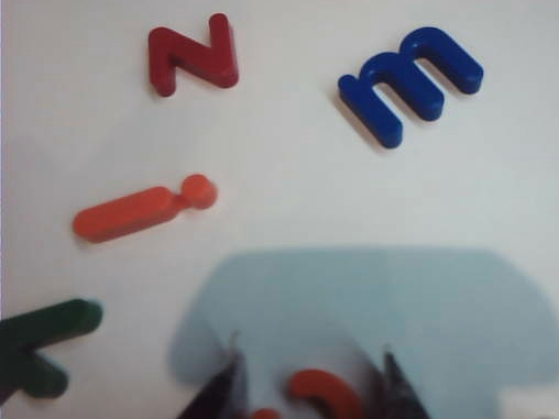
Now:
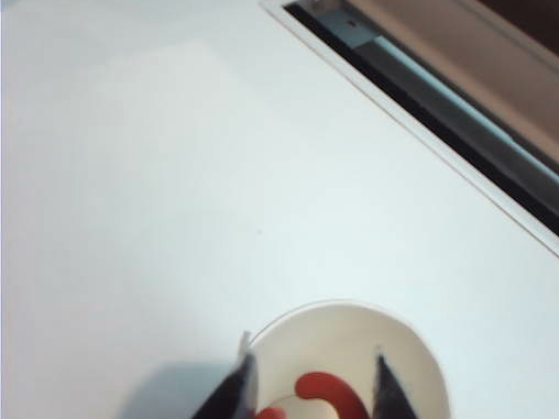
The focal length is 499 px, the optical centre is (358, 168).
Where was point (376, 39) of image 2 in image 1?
out of view
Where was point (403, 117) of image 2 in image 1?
out of view
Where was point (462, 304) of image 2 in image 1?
out of view
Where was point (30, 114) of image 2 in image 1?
out of view
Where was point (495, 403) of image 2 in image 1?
out of view
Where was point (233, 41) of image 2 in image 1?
out of view
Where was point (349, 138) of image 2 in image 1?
out of view
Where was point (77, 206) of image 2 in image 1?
out of view
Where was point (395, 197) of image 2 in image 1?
out of view
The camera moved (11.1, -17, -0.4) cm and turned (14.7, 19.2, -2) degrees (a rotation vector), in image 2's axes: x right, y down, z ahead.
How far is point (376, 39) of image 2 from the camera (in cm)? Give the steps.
In image 1: out of view, so can't triangulate
Depth by eye ~ 43.8 cm
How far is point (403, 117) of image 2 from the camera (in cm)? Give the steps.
In image 1: out of view, so can't triangulate
Depth by eye ~ 37.9 cm
